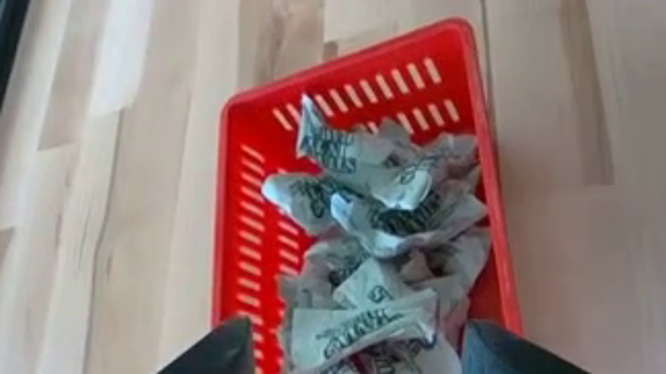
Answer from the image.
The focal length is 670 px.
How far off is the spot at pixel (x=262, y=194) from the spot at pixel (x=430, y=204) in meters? around 0.075 m
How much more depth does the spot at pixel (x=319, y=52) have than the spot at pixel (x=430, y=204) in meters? around 0.095 m
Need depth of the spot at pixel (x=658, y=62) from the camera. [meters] around 0.277 m
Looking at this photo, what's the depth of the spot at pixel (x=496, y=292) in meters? around 0.261 m
